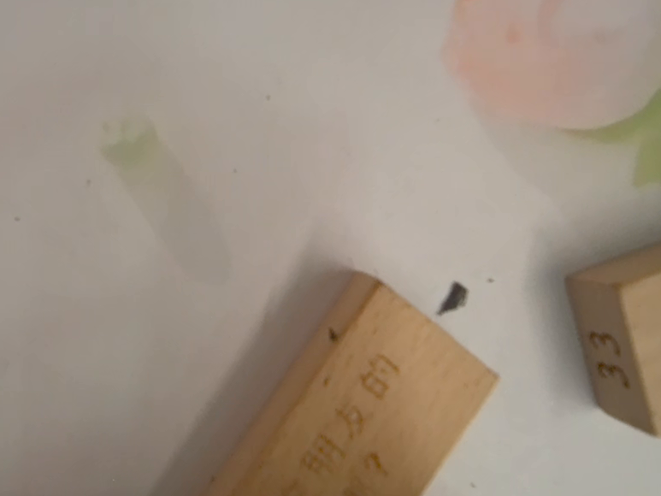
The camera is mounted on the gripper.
Depth of pixel (481, 81) from the viewer, in inches? Leave out the unit.
4.2

Judging from the image, how far is pixel (39, 466) from pixel (577, 98), in inches? Leave out the unit.
4.5

how far is it pixel (481, 81) to pixel (601, 202)
Measure in inches. Leave out the unit.
1.2

Is pixel (215, 140) less than 8 inches out from the lens? (Y/N)
Y.

I'm wondering how far pixel (215, 140) is from pixel (98, 461). Measure in inches. Leave out the unit.
2.2

Quick one: depth of pixel (577, 98), in inches? Leave out the unit.
4.3

